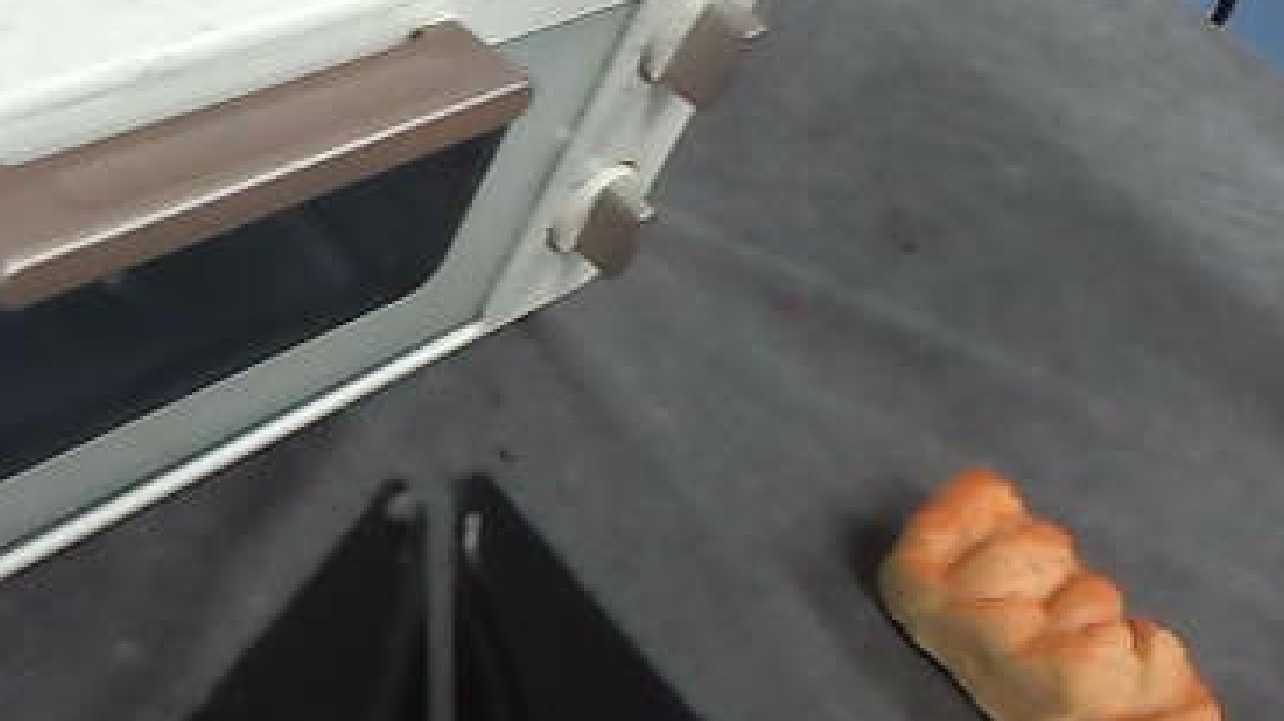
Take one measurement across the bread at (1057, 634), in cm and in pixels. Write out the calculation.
Physical size ≈ 5.7 cm
Edges: (983, 710), (1111, 581)
Size in pixels = √((1111 - 983)² + (710 - 581)²) = 182 px
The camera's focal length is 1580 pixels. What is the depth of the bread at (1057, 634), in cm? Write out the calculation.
Distance from the camera = focal length × physical size / size in pixels = 1580 × 5.7 / 182 = 49.5 cm
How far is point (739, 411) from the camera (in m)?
0.58
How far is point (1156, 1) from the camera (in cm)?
94.4
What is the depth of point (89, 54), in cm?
29.5
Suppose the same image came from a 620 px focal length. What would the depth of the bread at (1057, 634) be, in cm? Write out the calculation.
Distance from the camera = focal length × physical size / size in pixels = 620 × 5.7 / 182 = 19.4 cm
